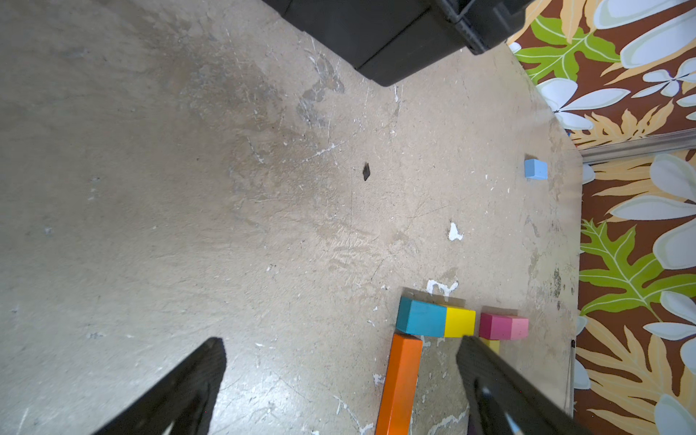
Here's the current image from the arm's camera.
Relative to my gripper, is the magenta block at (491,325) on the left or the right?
Right.
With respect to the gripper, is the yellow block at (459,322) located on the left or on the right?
Right.
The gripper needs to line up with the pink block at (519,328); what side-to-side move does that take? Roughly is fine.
Right by 26 cm.
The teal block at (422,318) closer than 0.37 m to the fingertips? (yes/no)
Yes.
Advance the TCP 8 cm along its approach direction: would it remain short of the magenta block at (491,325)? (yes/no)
Yes.
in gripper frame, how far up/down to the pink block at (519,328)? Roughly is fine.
Down by 22 cm.
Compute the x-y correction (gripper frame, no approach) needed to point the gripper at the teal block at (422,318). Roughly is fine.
Right by 8 cm and down by 11 cm.
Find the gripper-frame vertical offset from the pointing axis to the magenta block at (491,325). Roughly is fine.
Down by 18 cm.
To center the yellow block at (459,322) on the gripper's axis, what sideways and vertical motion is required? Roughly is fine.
Right by 13 cm and down by 14 cm.
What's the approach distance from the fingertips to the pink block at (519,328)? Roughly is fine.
19 cm.
